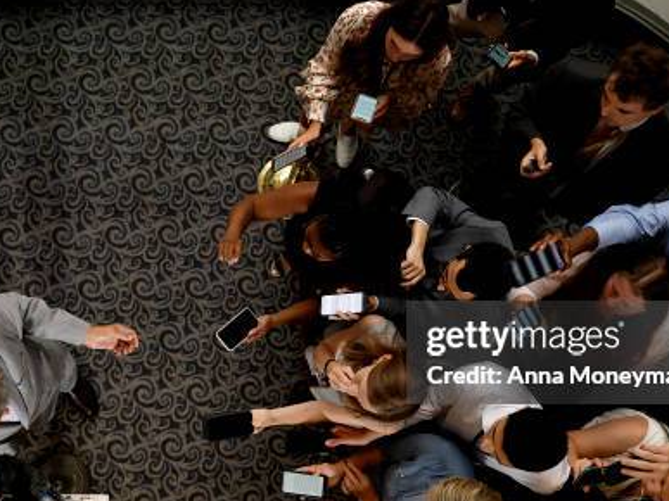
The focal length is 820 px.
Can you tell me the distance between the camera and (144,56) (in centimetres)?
389

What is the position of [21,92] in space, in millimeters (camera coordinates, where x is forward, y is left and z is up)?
(3818, 1482, 749)

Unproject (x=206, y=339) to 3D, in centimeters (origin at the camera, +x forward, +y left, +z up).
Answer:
(378, 59, -41)

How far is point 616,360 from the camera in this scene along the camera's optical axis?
10.8ft

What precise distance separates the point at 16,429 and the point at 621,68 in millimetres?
2534

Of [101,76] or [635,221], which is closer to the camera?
[635,221]

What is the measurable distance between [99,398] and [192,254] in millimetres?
774

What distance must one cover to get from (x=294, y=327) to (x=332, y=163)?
795 mm

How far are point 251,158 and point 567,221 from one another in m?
1.54

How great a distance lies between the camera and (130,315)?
3.75 meters

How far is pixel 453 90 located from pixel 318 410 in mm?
1736

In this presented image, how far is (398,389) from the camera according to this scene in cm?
289

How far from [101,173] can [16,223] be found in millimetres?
448

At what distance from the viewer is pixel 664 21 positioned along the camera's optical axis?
402cm

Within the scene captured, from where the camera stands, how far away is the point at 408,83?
326 cm

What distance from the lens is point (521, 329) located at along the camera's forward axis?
3228 millimetres

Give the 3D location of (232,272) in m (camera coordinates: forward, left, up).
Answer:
(3.83, 0.48, -0.10)

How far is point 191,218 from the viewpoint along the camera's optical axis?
383 centimetres

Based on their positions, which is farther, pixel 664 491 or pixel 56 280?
pixel 56 280

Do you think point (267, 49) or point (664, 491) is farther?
point (267, 49)

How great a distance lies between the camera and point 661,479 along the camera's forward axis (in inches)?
116
